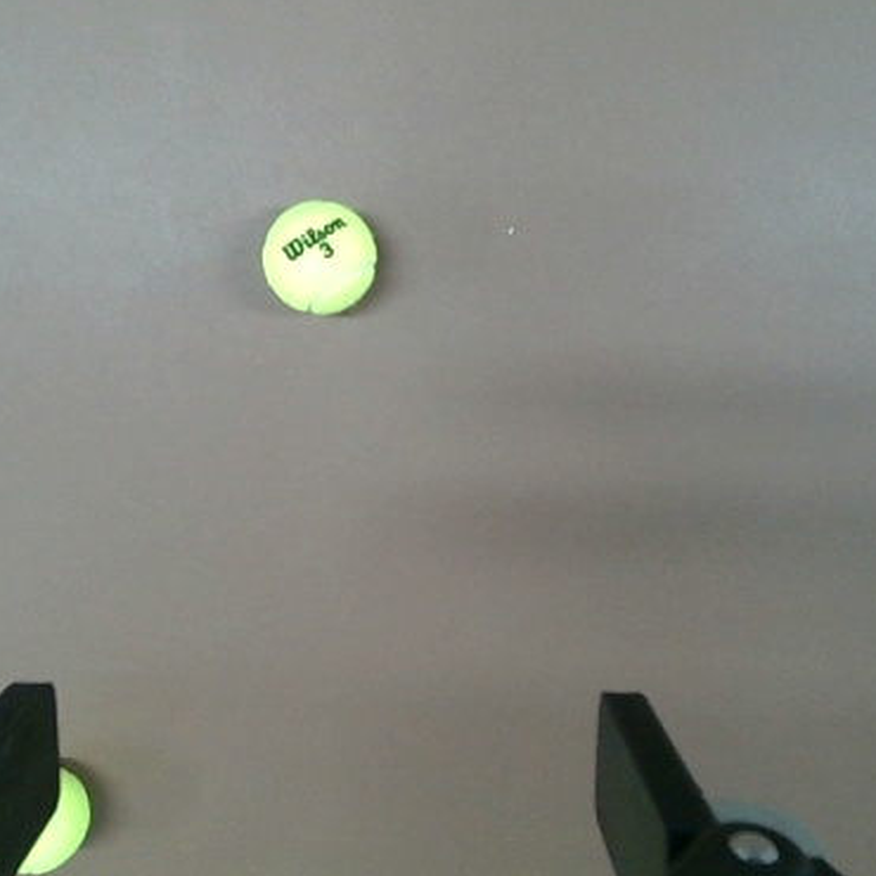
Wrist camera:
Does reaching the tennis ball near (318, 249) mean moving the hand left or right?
Left
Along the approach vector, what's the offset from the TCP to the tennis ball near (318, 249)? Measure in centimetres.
38.2 cm
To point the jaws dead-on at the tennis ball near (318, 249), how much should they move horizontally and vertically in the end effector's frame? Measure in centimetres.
Left 3.0 cm / up 11.4 cm
